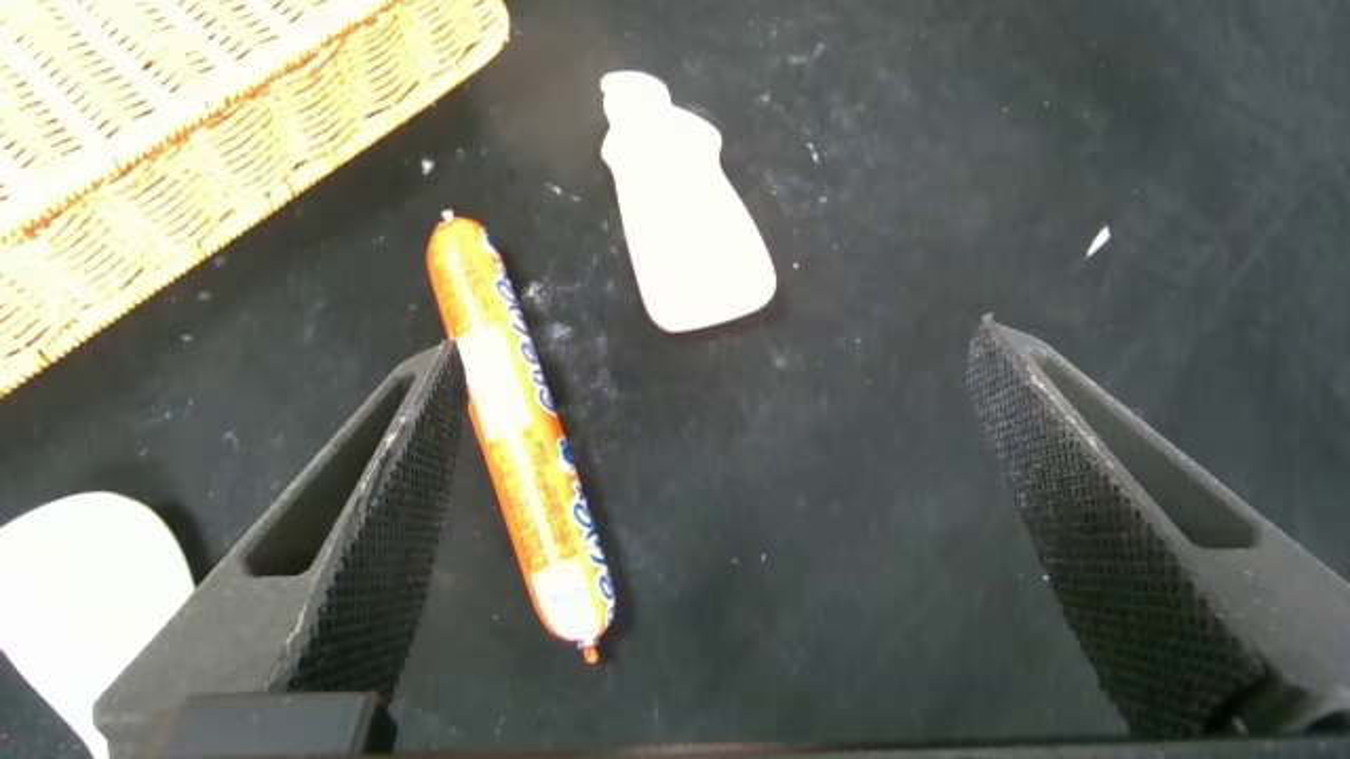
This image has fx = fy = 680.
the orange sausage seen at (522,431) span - 175 mm.
